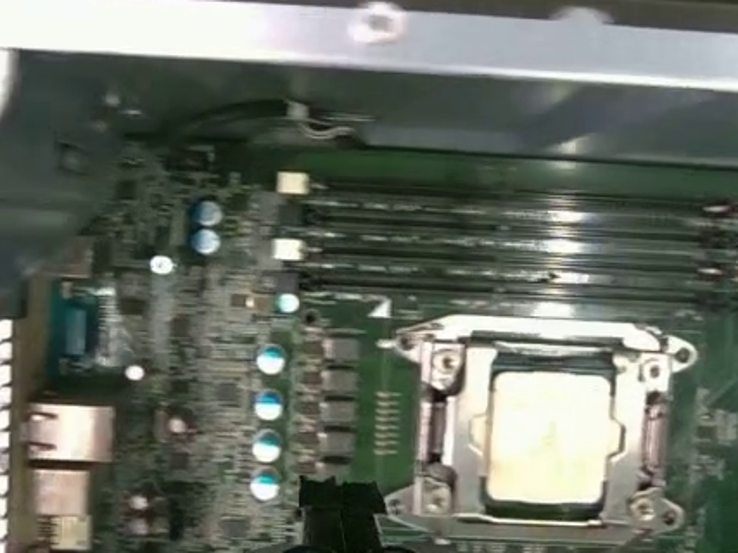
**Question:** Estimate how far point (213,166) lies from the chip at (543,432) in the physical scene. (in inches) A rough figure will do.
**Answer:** 6 inches

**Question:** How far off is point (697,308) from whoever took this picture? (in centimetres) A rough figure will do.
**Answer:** 24 centimetres

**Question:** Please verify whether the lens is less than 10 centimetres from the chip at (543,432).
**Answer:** no

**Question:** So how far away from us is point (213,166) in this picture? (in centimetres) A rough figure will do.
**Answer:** 22 centimetres

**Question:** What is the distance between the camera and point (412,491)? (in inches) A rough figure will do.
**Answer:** 9 inches

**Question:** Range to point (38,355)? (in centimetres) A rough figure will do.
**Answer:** 20 centimetres

